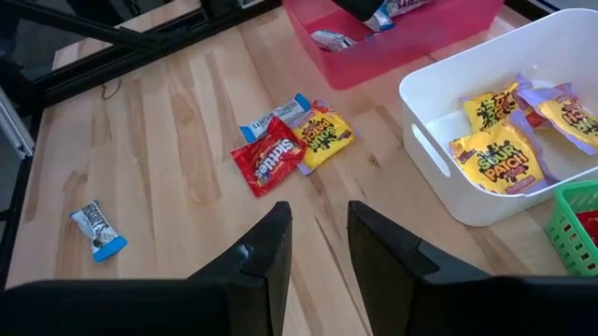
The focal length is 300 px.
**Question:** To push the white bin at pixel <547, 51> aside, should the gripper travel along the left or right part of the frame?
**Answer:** right

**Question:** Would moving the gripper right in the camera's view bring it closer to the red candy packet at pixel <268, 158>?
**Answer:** no

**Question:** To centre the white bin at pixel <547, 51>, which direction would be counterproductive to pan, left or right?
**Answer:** left

